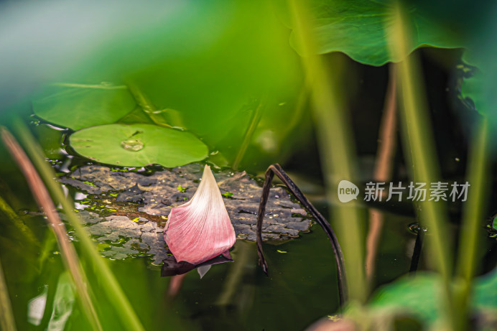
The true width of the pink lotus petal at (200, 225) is eight centimetres.
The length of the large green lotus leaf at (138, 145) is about twenty centimetres.
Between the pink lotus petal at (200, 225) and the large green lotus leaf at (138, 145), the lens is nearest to the pink lotus petal.
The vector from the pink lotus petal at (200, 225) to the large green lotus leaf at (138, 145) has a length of twenty centimetres.
